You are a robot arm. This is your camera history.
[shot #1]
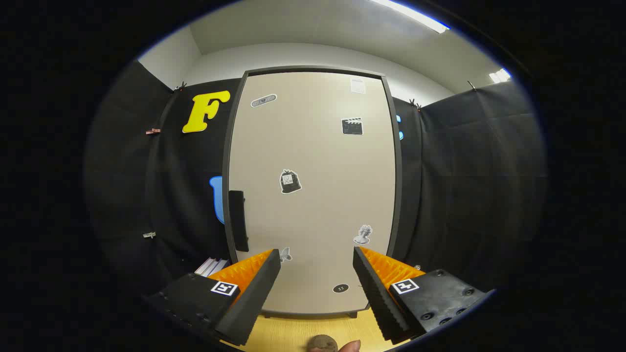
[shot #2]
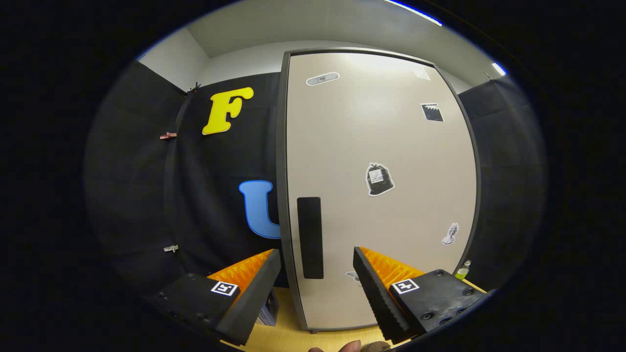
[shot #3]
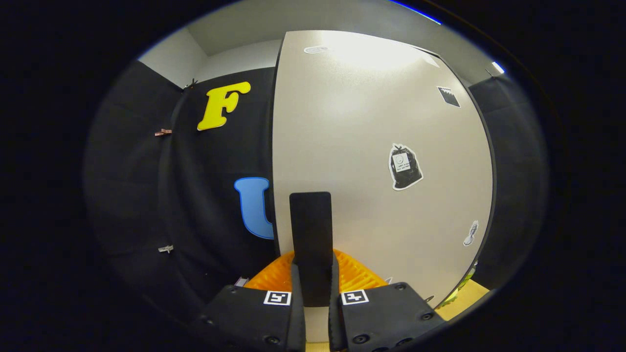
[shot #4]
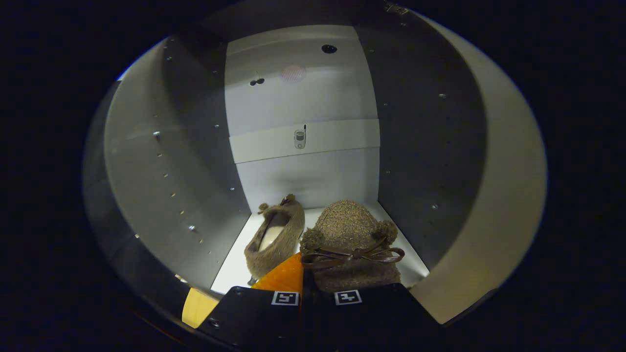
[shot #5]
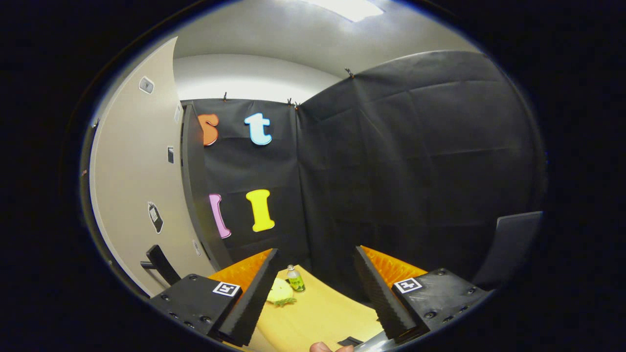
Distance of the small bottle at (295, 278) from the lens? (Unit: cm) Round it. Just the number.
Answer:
62
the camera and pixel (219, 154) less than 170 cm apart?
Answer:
yep
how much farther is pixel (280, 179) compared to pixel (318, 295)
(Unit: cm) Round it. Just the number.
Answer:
58
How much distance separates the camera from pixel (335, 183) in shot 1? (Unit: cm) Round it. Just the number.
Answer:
31
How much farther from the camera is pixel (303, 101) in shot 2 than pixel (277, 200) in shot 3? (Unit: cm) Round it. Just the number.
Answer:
9
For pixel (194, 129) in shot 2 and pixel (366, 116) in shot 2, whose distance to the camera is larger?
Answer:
pixel (194, 129) in shot 2
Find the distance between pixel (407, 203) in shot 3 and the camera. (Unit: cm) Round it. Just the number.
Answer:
17
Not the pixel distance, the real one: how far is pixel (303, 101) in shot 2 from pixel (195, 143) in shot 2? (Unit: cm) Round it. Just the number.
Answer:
71
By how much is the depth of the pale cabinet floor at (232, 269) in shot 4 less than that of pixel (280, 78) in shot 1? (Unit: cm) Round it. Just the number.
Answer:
9
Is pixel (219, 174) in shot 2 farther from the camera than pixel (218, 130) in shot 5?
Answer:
nope
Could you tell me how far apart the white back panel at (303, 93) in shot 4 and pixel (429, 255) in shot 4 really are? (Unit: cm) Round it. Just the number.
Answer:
39
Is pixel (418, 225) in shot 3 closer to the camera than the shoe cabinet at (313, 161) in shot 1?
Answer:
yep
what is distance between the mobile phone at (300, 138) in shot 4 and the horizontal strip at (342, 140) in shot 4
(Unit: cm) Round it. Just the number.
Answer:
9
